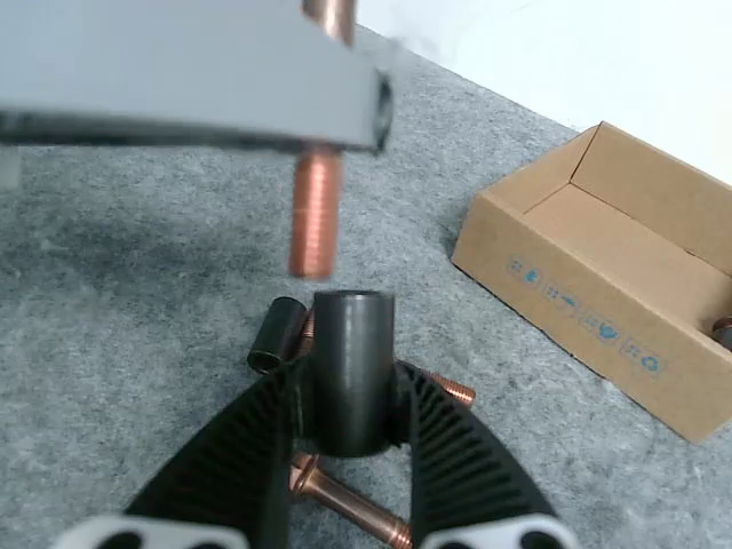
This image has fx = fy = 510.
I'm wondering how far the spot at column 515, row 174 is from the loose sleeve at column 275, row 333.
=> 15.8 cm
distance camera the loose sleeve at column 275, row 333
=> Looks like 23.1 cm.
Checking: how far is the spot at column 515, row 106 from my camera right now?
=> I'd estimate 46.2 cm.
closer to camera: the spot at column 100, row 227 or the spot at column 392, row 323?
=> The spot at column 392, row 323 is in front.
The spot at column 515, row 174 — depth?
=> The camera is 28.7 cm from the spot at column 515, row 174.
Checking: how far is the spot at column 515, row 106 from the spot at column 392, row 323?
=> About 39.3 cm apart.
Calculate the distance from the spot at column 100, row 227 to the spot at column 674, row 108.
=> Around 40.8 cm, point to point.
